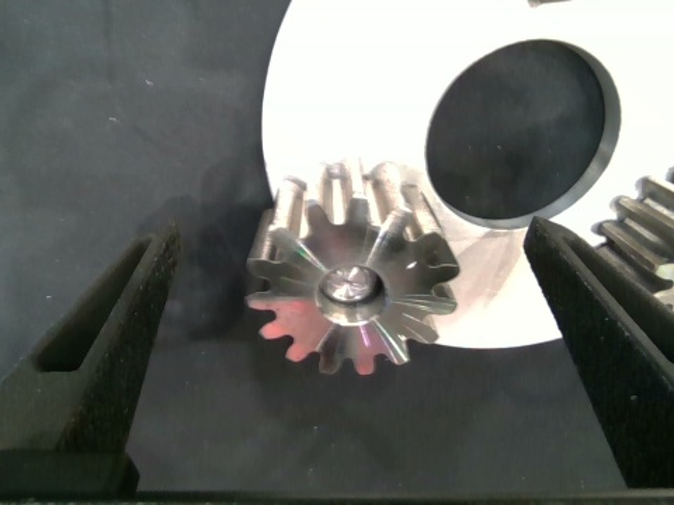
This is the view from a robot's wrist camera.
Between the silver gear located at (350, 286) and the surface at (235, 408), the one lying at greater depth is the surface at (235, 408).
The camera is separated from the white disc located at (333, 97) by 4.7 inches.
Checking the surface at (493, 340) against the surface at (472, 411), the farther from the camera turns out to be the surface at (472, 411).
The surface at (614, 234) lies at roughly 5.1 inches from the camera.
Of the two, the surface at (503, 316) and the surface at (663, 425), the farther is the surface at (503, 316).
